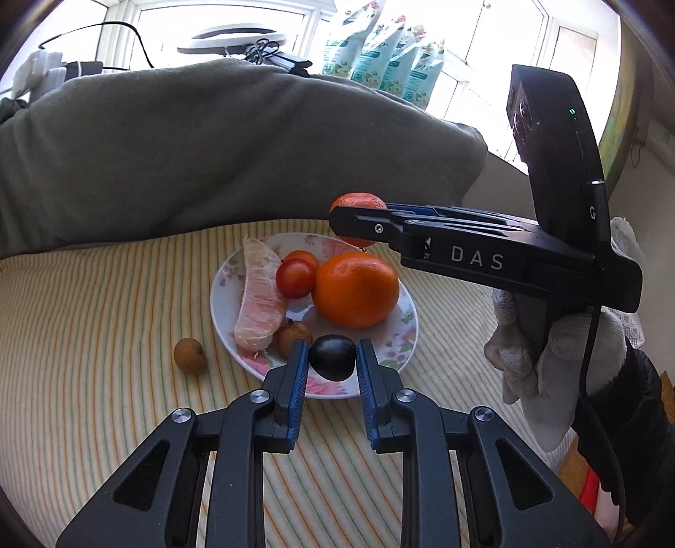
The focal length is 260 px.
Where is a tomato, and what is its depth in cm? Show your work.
Pixel: (296, 278)
Edge pixels: (275, 278), (315, 278)
Span in the image = 315 - 275 = 40 px
Actual span ≈ 3.1 cm
Depth = focal length · actual span / span in the image = 260 · 3.1 / 40 = 20.1 cm
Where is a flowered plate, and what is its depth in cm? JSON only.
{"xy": [395, 335], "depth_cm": 21.5}
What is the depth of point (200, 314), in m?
0.203
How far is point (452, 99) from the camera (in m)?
1.058
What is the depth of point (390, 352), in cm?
20.0
